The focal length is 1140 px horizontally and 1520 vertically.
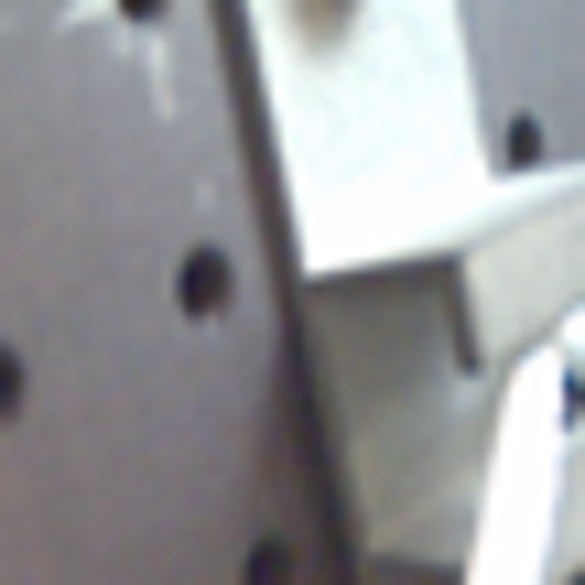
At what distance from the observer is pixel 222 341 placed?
0.119 m

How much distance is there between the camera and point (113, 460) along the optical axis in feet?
0.367

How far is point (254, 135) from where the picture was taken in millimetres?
122

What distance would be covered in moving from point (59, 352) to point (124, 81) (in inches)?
0.85

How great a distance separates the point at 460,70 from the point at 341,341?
0.099ft

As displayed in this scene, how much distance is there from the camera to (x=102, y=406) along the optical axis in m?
0.111

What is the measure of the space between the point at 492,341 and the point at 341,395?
24 mm

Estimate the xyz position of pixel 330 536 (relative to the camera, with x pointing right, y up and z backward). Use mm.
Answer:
(4, -20, -125)

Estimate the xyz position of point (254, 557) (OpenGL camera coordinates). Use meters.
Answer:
(-0.004, -0.022, -0.127)

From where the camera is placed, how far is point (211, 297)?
0.125 meters

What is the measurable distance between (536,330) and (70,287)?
4.5 centimetres

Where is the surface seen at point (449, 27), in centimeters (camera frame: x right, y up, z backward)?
(1.8, 2.4, -13.4)

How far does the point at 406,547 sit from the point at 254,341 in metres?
0.023

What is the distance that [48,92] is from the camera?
0.110m

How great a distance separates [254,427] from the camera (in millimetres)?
121

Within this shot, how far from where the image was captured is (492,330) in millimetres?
102

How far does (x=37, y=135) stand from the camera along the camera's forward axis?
109 millimetres
